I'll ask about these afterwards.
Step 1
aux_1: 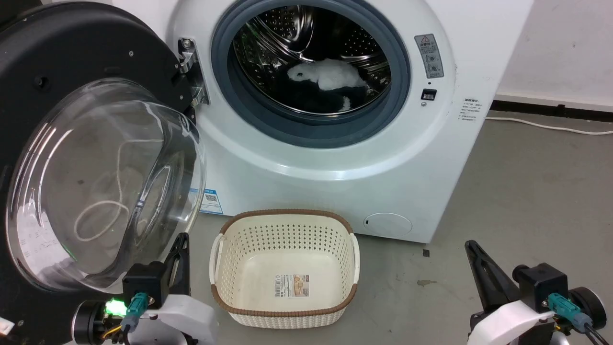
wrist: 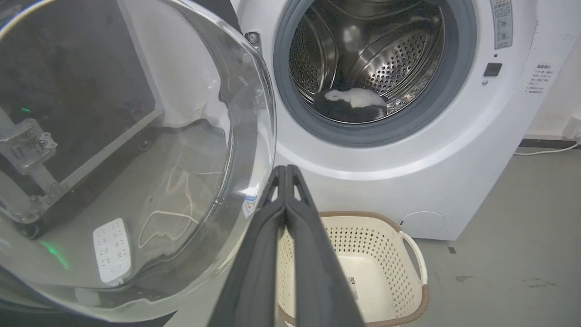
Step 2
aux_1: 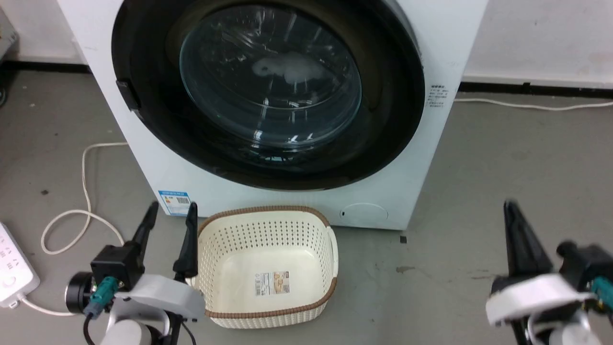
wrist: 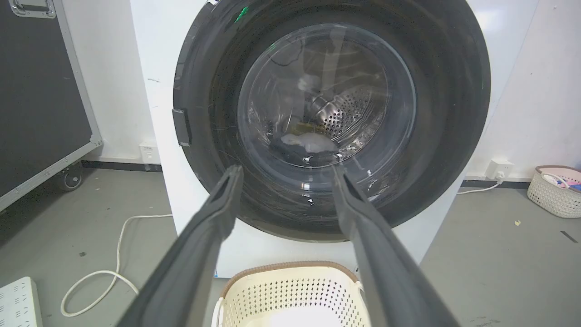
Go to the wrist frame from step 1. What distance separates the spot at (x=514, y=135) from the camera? about 15.4in
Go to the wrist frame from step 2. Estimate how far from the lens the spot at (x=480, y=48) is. about 11.1in
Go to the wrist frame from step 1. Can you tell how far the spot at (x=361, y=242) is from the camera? about 22.9in
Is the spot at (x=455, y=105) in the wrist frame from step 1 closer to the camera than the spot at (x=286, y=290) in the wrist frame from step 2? yes
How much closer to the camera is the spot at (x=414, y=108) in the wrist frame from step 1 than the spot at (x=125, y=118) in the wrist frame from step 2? 20.5in
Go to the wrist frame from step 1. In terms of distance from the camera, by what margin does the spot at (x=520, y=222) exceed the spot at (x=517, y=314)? about 7.3in
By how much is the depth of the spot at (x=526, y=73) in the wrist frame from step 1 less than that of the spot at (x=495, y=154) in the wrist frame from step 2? 27.5in
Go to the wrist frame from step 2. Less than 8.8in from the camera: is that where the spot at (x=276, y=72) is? no
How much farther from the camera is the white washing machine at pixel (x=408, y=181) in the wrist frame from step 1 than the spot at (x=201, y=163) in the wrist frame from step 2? 4.1in
